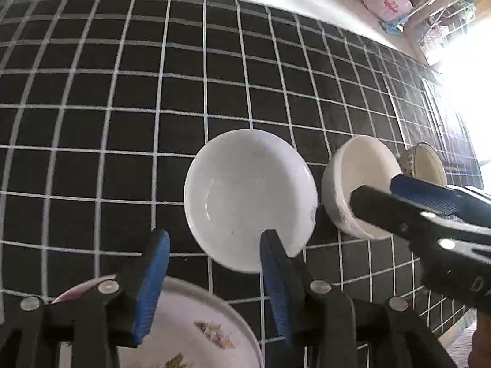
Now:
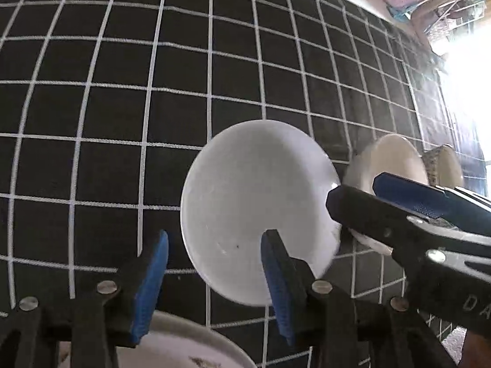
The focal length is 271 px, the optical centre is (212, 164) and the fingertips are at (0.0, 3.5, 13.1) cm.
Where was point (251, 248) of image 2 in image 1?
[244, 234]
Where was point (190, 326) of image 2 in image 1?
[195, 289]
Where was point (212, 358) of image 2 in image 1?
[214, 319]
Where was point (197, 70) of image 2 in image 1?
[195, 95]
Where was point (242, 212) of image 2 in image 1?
[235, 205]
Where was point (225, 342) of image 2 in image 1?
[226, 307]
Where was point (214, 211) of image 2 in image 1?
[211, 204]
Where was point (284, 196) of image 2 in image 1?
[269, 192]
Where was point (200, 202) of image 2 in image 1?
[199, 196]
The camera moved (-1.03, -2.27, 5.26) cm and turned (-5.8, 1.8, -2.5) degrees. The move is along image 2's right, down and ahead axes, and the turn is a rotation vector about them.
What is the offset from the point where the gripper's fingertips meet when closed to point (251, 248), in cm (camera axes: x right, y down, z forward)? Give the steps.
Match in image 1: (244, 234)
Lens distortion: small
Corrected for the turn = (244, 234) rotated by (5.8, -1.8, 2.5) degrees = (232, 206)
Parallax in y = 206 - 248 = -42 px
Pixels from centre = 206 - 164 = 42 px
Depth = (focal length * move down - pixels from centre * move ahead) / parallax = (271 * (-2.27) - 42 * 5.26) / (-42) = (-615.17 - 220.92) / (-42) = -836.09 / (-42) = 19.9 cm
Right of the camera: about 3.0 cm
Down from the camera: about 6.5 cm
Offset = (right, down, depth) - fingertips = (3.0, 6.5, 19.9) - (0.0, 3.5, 13.1) = (3.0, 3.0, 6.8) cm
If I closed now, would that point be between the fingertips? no
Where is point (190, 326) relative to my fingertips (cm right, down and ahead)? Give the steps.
Match in image 1: (195, 289)
Lens distortion: too large to triangulate
Depth by eye: about 13.8 cm
Right of the camera: about -1.3 cm
Down from the camera: about 9.5 cm
Offset = (right, down, depth) - fingertips = (-1.3, 9.5, 13.8) - (0.0, 3.5, 13.1) = (-1.3, 6.0, 0.7) cm
If I closed now, would that point be between the fingertips? no
